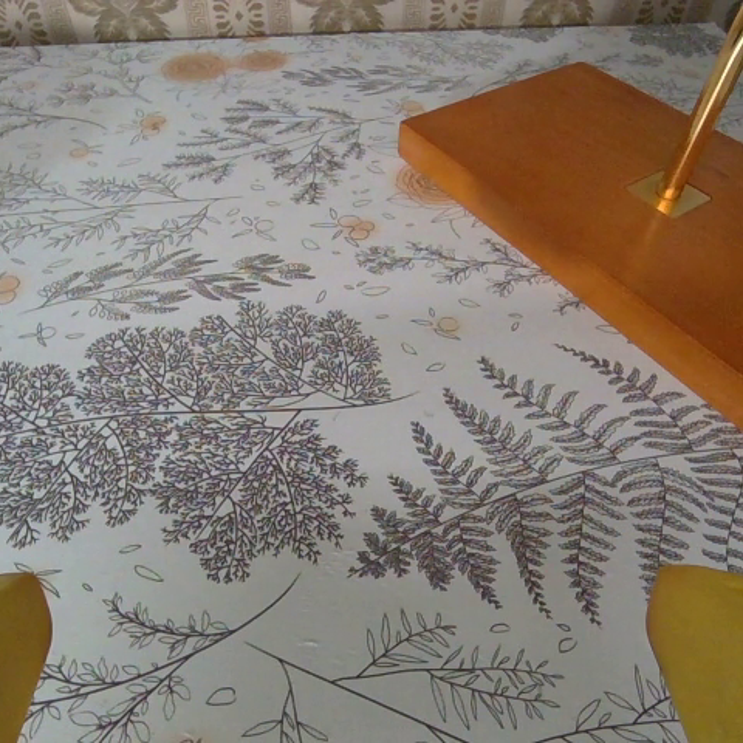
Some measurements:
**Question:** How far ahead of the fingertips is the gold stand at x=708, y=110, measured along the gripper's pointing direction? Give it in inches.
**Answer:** 7

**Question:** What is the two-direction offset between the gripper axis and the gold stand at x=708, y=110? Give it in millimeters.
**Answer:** right by 133, then up by 66

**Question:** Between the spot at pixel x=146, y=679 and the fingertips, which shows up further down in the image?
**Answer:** the spot at pixel x=146, y=679

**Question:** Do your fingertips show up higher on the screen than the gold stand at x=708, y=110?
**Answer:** no

